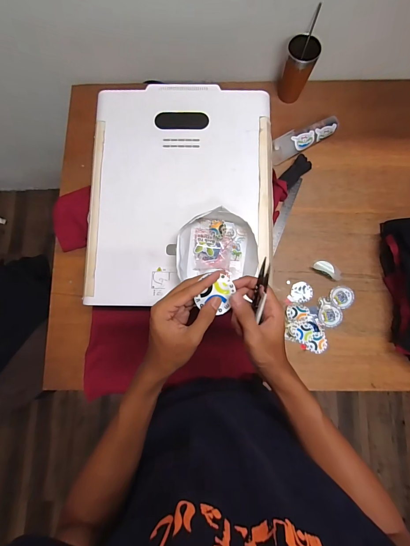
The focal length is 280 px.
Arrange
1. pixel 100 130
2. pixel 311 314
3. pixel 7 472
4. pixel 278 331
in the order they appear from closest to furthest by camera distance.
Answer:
1. pixel 278 331
2. pixel 100 130
3. pixel 311 314
4. pixel 7 472

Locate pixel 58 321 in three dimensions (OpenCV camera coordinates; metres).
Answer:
(-0.384, 0.127, 0.721)

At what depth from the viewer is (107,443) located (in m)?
0.362

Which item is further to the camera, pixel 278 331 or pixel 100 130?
pixel 100 130

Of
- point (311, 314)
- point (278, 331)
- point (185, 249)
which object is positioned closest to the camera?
point (278, 331)

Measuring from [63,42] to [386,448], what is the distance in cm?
214.9

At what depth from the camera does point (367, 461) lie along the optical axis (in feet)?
4.598

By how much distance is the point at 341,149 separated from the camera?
0.798m

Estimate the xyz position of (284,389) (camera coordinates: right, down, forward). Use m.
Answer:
(0.105, 0.154, 0.366)

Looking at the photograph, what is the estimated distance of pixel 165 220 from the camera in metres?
0.600

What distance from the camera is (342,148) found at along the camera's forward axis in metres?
0.799

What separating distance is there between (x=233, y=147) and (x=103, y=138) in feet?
0.973

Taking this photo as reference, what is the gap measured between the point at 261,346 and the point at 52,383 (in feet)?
1.938

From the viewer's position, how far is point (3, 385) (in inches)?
35.16

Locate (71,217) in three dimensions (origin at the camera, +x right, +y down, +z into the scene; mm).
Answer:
(-371, -155, 764)

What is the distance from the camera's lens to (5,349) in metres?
0.882

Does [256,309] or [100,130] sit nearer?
[256,309]

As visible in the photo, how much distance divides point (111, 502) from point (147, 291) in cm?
33.9

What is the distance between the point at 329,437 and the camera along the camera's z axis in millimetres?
361

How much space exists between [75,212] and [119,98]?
31.6 centimetres

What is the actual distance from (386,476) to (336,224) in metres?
1.414

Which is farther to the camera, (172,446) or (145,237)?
(145,237)

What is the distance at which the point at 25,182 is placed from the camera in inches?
64.92
